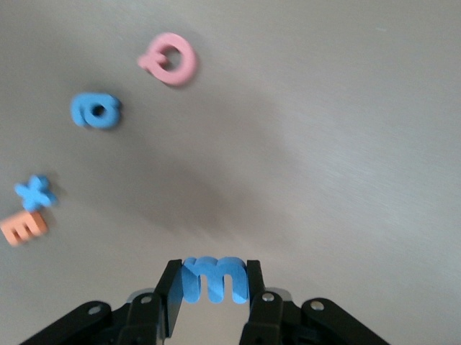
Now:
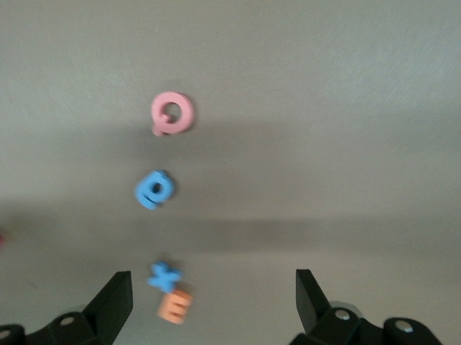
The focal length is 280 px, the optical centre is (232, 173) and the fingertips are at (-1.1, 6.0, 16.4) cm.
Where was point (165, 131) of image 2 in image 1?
[150, 69]
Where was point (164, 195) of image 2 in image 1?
[100, 123]
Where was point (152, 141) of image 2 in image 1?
[130, 68]
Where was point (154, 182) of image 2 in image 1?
[100, 105]
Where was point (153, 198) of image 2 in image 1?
[87, 116]
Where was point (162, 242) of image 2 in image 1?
[61, 162]
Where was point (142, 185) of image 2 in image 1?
[86, 97]
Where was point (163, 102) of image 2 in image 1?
[170, 43]
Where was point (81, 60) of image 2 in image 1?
out of view
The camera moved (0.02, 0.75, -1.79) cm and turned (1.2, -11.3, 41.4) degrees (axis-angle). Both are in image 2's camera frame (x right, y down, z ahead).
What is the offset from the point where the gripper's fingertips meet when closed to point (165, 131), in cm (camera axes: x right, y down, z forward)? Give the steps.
Same point in image 1: (150, 69)
Lens distortion: small
With the camera's turn undone = (150, 69) rotated by (-1.2, 11.3, -41.4) degrees = (161, 138)
Shift in y = 138 - 131 = 7 px, too small to triangulate
Depth by eye: about 22.5 cm
Right of the camera = (x - centre x) * depth / focal length = (165 - 232) * 22.5 / 280 = -5.4 cm
Down from the camera = (y - centre y) * depth / focal length = (131 - 173) * 22.5 / 280 = -3.4 cm
From the fingertips = (right, down, depth) - fingertips = (-5.4, -3.4, 22.5) - (-1.1, 6.0, 16.4) = (-4.3, -9.4, 6.1) cm
Would closing now pinch that exact spot? no
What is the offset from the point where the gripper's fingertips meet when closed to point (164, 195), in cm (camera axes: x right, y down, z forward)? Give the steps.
Same point in image 1: (100, 123)
Lens distortion: small
With the camera's turn undone = (100, 123) rotated by (-1.2, 11.3, -41.4) degrees = (160, 206)
Shift in y = 206 - 195 = 11 px
Pixels from centre = 206 - 173 = 33 px
Depth = (focal length * move down - pixels from centre * move ahead) / shift = (280 * 0.75 - 33 * (-1.79)) / 11 = (210 - (-59.07)) / 11 = 269.07 / 11 = 24.5 cm
Right of the camera = (x - centre x) * depth / focal length = (164 - 232) * 24.5 / 280 = -6.0 cm
Down from the camera = (y - centre y) * depth / focal length = (195 - 173) * 24.5 / 280 = 1.9 cm
From the fingertips = (right, down, depth) - fingertips = (-6.0, 1.9, 24.5) - (-1.1, 6.0, 16.4) = (-4.9, -4.1, 8.1) cm
Would closing now pinch that exact spot? no
